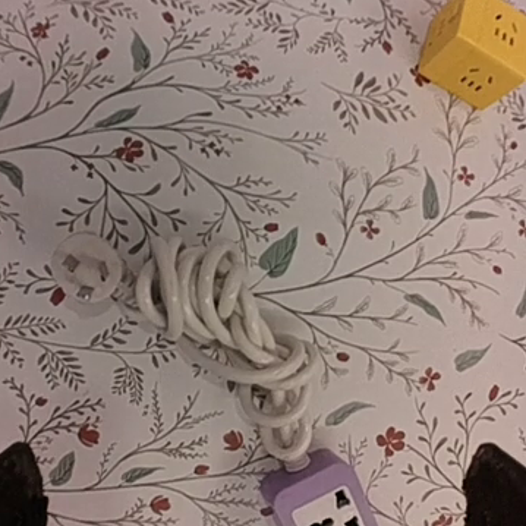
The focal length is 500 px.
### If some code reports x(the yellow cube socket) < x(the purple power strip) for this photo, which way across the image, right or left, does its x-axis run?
left

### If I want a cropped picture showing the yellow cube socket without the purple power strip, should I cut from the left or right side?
left

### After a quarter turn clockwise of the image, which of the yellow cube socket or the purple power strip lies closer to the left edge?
the purple power strip

